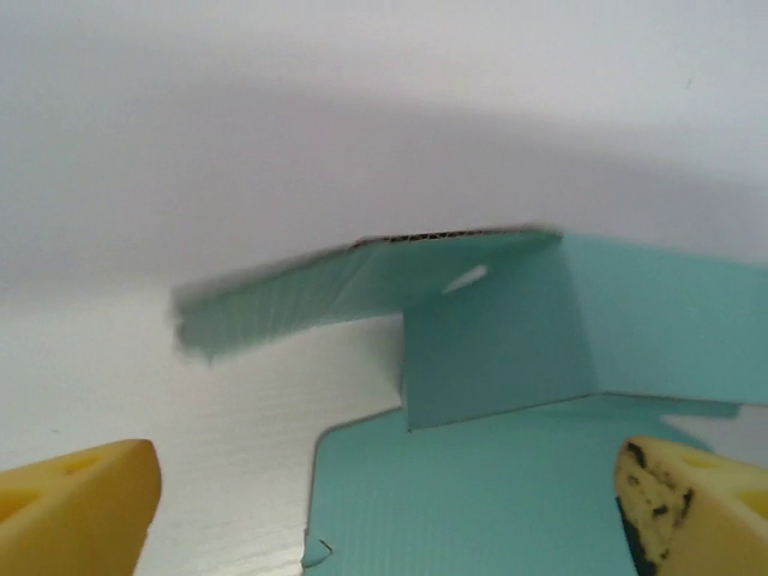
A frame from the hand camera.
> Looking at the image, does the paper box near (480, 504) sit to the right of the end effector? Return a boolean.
true
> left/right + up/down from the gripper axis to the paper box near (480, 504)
Right: 0.04 meters, down: 0.11 meters.
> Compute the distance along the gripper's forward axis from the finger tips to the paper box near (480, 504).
0.08 meters.
